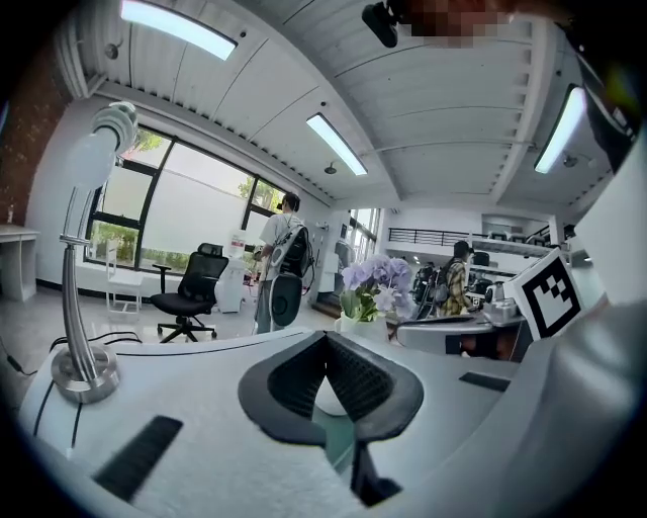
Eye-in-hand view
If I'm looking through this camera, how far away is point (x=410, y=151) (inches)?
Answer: 70.1
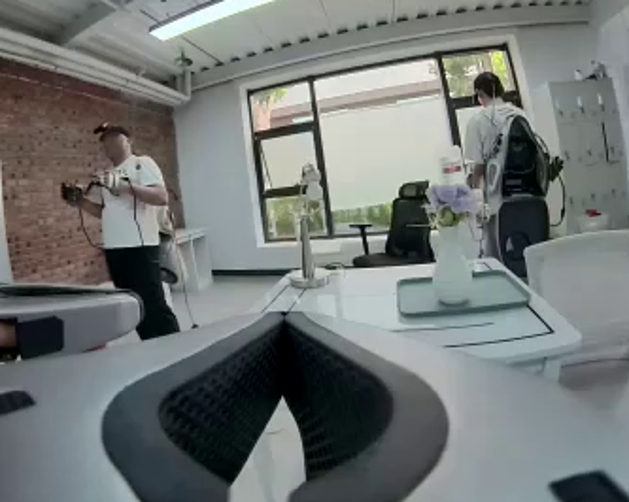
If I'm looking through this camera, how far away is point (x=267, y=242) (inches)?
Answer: 152.4
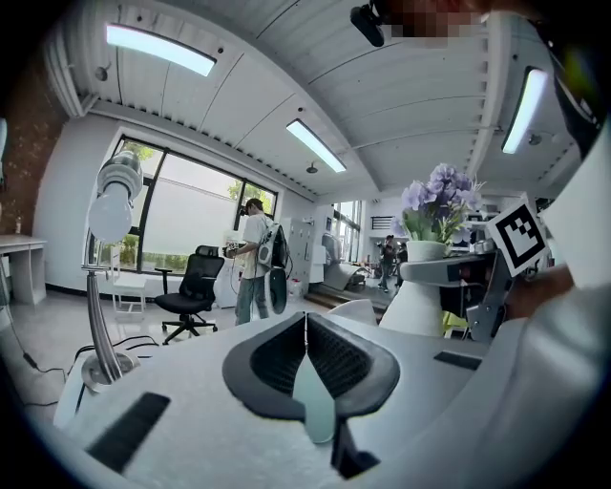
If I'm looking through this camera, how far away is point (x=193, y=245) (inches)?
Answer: 88.4
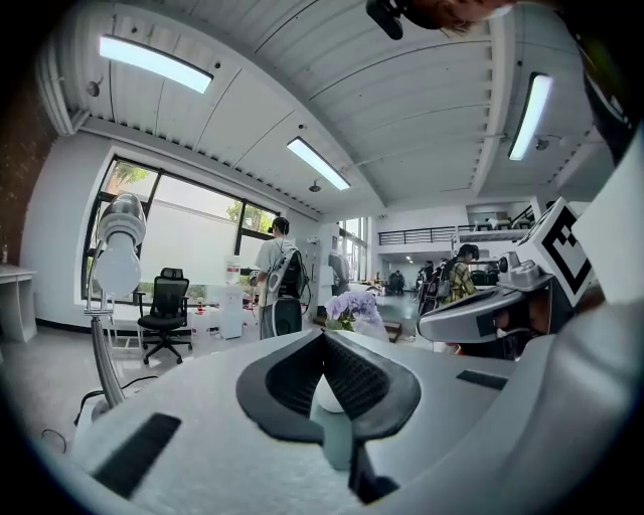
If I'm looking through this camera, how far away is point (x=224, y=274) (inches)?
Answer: 81.9
